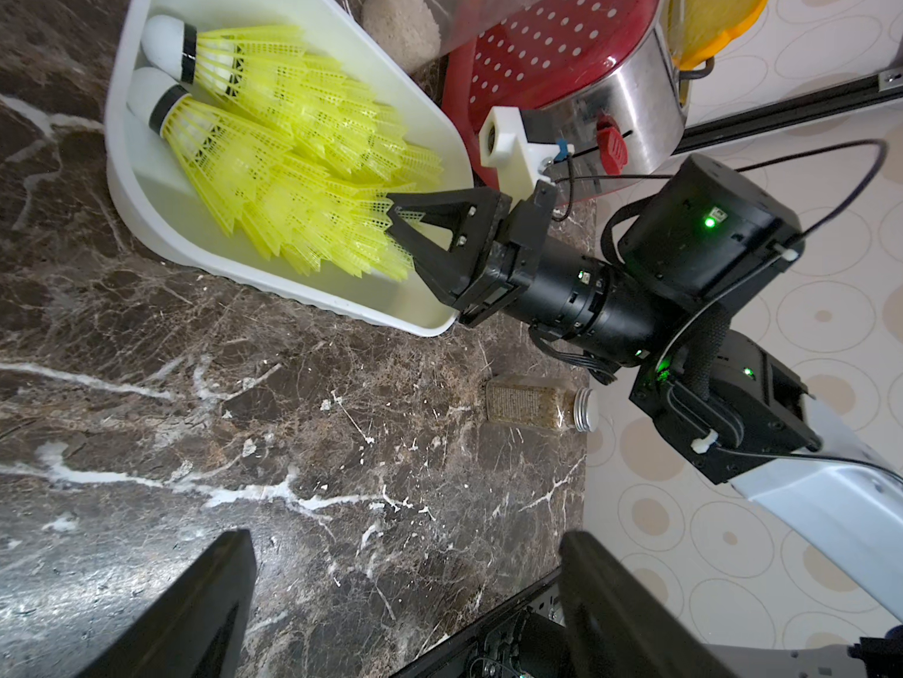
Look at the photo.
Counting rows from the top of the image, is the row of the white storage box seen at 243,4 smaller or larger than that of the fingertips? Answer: smaller
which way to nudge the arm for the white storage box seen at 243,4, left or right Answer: left
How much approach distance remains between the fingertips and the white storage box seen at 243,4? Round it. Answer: 0.21 metres
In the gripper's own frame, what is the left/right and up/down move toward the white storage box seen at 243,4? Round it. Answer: left by 0.09 metres, up by 0.14 metres
